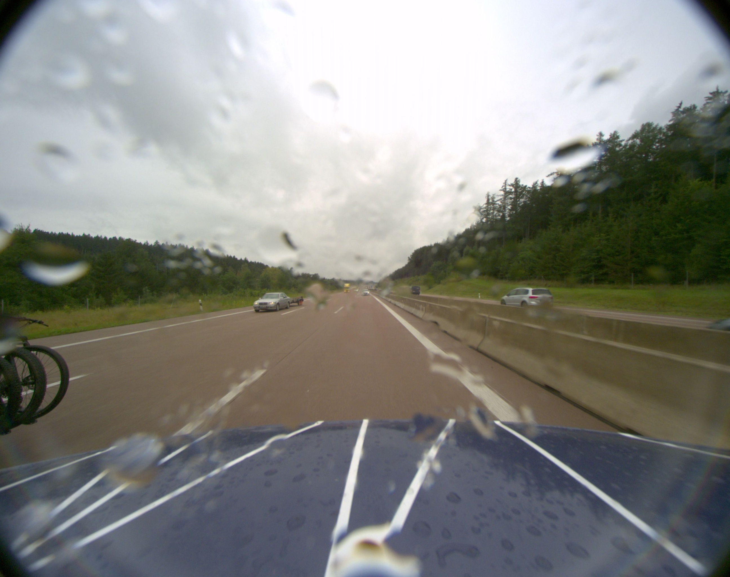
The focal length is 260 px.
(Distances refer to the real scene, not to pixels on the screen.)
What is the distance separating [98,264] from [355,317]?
64.5 m

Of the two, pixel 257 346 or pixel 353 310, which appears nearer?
pixel 257 346

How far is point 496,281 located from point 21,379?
75325 mm

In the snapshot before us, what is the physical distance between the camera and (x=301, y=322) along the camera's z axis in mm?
13221

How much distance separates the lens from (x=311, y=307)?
23.7 meters

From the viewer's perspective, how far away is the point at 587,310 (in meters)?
20.0

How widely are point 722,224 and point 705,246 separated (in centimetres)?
280

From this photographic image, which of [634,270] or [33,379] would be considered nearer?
[33,379]

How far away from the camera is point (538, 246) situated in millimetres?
59446

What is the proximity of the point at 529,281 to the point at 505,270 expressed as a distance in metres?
15.9

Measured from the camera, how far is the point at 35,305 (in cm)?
3098

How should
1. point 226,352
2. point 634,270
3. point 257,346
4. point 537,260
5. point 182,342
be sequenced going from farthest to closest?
point 537,260 > point 634,270 > point 182,342 > point 257,346 > point 226,352

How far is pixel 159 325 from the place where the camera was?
1358 centimetres

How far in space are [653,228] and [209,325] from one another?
48.8 metres

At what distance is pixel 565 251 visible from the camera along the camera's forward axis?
4650cm

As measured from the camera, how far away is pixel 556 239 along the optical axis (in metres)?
49.2

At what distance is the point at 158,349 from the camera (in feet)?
25.8

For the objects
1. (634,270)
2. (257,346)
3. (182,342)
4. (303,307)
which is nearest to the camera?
(257,346)

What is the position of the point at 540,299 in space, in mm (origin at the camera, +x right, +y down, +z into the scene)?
(11367, 559, 16774)

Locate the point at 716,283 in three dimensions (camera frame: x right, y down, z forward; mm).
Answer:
(35091, -803, 25686)

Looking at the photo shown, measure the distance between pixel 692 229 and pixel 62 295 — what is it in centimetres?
7511

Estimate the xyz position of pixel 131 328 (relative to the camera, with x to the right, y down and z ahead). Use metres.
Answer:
(-11.55, 1.83, 12.63)

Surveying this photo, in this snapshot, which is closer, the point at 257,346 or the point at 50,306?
the point at 257,346
